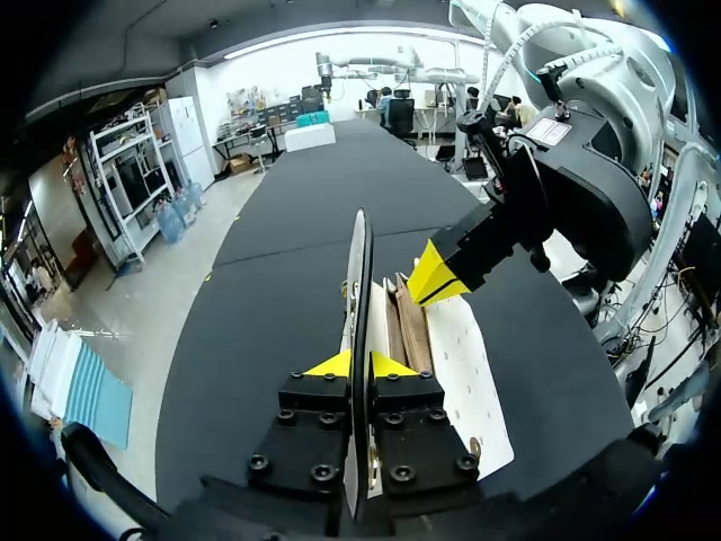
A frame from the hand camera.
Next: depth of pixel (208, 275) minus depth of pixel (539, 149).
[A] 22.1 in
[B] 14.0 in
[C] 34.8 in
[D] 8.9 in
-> B
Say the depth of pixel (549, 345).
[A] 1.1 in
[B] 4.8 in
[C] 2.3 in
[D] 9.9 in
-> D
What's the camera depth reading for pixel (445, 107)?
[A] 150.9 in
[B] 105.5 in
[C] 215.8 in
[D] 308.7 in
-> A
